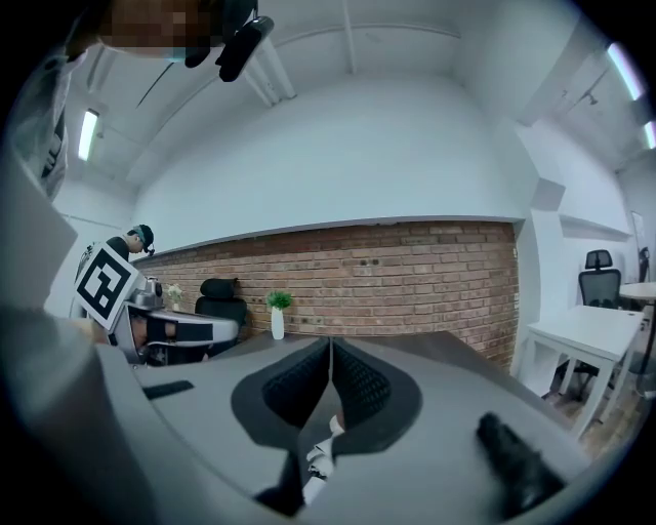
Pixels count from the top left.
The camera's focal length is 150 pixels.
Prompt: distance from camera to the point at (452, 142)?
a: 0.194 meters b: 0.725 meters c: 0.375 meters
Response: b: 0.725 meters

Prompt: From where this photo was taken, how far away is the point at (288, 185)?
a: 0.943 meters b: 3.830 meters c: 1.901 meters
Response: a: 0.943 meters

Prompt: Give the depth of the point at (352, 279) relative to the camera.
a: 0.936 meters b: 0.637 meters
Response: a: 0.936 meters

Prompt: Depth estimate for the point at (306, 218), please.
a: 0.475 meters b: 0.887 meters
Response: b: 0.887 meters

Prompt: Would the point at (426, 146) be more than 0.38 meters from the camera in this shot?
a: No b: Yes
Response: b: Yes

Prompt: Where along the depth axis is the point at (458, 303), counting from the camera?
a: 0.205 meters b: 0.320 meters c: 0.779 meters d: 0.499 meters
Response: c: 0.779 meters

